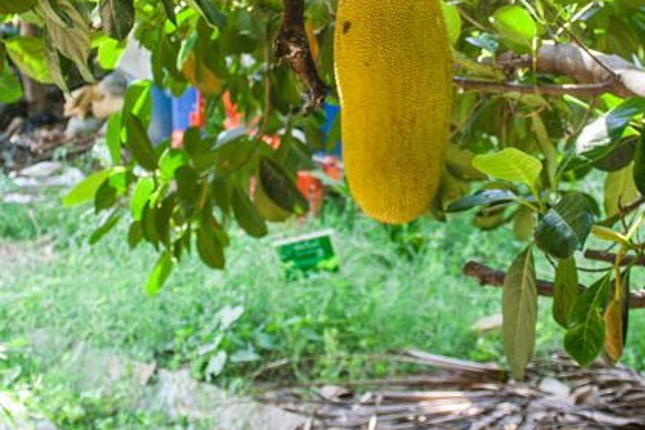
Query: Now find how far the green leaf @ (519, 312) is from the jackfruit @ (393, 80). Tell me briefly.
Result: Just about 0.33 m.
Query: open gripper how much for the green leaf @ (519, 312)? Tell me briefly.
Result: It's about 0.04 m across.
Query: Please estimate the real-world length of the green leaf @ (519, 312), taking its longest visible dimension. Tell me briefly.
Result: I'd guess 0.16 m.
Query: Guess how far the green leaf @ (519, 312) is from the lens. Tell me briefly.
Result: Around 1.62 m.
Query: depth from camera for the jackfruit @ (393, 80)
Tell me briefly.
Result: It's roughly 1.72 m from the lens.
